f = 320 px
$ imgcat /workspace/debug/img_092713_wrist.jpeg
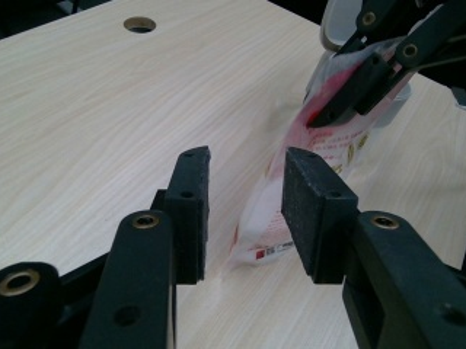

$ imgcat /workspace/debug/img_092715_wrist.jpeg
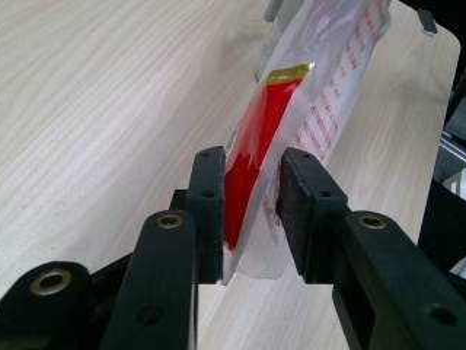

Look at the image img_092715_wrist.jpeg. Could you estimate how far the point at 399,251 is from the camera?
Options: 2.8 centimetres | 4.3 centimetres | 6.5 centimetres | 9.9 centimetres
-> 6.5 centimetres
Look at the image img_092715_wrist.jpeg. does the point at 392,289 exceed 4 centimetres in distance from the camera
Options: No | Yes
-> Yes
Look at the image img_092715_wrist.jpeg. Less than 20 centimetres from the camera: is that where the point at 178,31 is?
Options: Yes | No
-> No
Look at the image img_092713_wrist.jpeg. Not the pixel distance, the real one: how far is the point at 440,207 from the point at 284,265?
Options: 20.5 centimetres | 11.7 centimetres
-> 20.5 centimetres
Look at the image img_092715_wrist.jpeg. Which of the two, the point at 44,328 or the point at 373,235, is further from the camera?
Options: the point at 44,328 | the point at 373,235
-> the point at 373,235
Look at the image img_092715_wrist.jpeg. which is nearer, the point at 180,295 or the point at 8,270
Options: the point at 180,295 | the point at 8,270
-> the point at 180,295
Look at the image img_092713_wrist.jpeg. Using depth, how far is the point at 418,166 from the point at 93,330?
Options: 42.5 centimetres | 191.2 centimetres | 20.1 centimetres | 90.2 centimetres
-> 42.5 centimetres
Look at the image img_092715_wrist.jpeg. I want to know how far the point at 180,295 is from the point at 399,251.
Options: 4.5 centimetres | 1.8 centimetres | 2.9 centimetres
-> 4.5 centimetres
